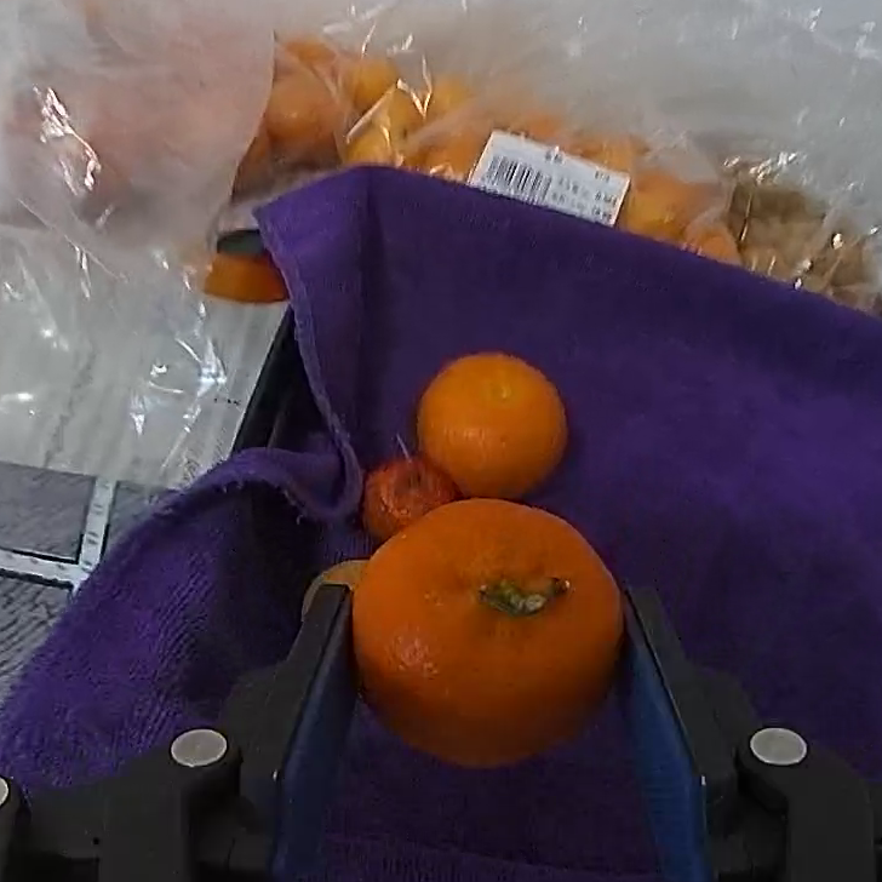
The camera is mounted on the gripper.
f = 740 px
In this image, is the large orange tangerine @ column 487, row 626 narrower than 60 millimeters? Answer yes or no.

yes

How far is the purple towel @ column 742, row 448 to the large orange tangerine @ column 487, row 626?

169 millimeters

